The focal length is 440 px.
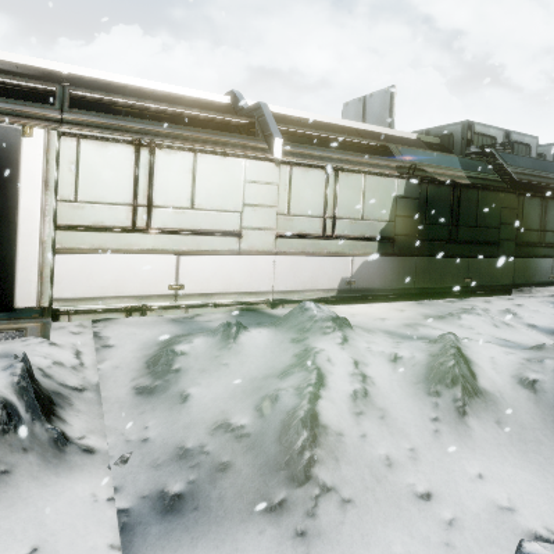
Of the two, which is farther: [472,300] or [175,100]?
[472,300]

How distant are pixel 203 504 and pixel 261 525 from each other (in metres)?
0.54

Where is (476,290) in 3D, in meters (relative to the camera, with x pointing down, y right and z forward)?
(0.34, 5.20, 11.11)

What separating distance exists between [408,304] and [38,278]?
280 inches

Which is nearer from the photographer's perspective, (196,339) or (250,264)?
(196,339)

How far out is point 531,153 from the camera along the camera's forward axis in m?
14.2

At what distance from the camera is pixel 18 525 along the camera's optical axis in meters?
3.65

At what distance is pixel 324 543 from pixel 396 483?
89 centimetres

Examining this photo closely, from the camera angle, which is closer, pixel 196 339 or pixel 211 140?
pixel 196 339

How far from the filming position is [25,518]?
3.72m

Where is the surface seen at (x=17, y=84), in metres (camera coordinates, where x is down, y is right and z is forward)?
(-3.37, -4.44, 7.89)

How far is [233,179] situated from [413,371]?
180 inches

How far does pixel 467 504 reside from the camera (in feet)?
13.2

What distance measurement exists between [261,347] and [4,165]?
15.0 ft

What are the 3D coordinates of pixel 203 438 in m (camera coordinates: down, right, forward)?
(1.53, -0.68, 4.60)

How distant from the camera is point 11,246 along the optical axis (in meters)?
6.99

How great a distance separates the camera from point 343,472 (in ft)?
13.6

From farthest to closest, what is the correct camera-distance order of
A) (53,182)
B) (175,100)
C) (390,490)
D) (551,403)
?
(175,100), (53,182), (551,403), (390,490)

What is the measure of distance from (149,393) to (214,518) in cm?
196

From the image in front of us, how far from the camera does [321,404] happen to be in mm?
4770

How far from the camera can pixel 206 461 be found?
14.2 ft

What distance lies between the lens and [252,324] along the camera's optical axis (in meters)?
7.54

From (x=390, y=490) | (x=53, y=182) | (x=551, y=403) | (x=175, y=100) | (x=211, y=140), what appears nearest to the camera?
(x=390, y=490)
